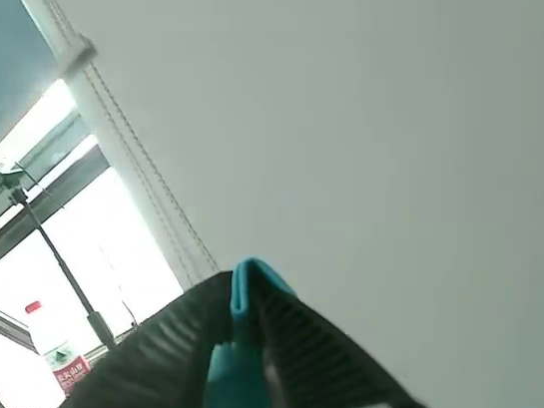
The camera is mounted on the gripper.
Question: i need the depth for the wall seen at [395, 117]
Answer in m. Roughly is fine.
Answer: Depth: 0.55 meters.

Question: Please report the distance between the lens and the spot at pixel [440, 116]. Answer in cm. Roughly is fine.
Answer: Estimated at 53 centimeters.

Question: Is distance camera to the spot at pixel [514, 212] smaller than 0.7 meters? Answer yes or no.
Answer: Yes

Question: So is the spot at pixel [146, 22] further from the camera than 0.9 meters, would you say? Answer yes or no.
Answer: No

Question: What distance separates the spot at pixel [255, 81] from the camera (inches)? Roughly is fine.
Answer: 23 inches.

